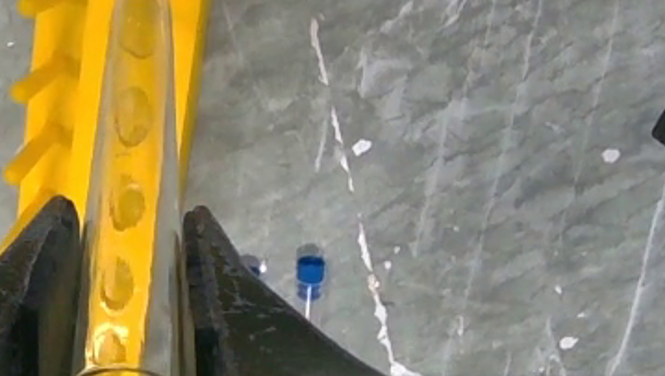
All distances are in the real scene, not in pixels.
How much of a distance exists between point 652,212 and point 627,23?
0.090 metres

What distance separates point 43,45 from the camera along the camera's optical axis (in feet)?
1.057

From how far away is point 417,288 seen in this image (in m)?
0.406

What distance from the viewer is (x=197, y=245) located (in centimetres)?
11.6

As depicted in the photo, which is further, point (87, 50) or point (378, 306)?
point (378, 306)

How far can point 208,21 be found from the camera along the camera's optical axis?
35.0 centimetres

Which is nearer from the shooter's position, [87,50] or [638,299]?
[87,50]

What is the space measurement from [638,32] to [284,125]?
15.9 cm

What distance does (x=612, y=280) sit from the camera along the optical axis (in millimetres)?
415

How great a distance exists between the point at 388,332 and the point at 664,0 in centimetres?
19.5

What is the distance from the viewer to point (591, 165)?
0.395 metres

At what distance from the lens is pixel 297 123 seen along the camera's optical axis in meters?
0.372

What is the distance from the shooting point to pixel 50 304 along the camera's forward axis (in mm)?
88

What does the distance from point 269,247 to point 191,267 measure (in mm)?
283

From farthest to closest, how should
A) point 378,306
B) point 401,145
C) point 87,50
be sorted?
point 378,306, point 401,145, point 87,50

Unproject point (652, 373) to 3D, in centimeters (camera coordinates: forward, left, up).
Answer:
(43.4, -15.1, -8.8)

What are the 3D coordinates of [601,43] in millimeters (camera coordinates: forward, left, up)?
(377, -115, 65)

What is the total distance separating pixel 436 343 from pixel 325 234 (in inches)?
3.13

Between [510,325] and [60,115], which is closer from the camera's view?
[60,115]

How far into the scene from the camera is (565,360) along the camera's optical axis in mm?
427

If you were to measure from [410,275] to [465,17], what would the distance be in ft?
0.408

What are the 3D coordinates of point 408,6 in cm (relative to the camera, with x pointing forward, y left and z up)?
(36.1, -3.2, 8.0)

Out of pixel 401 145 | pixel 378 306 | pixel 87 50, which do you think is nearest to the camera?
pixel 87 50
